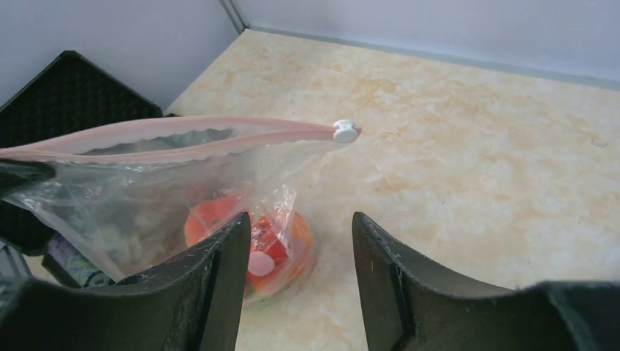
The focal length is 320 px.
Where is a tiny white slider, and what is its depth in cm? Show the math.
Position in the image: (345, 134)
Edges: (345, 119), (345, 142)
Apparent span = 142 - 119 = 23 px
Real span ≈ 1.5 cm
Distance = focal length × real span / apparent span = 320 × 1.5 / 23 = 20.9 cm
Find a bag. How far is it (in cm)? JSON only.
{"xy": [158, 178], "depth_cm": 22.3}
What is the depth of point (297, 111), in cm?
57.9
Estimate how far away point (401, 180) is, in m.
0.436
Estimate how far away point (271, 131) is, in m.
0.204
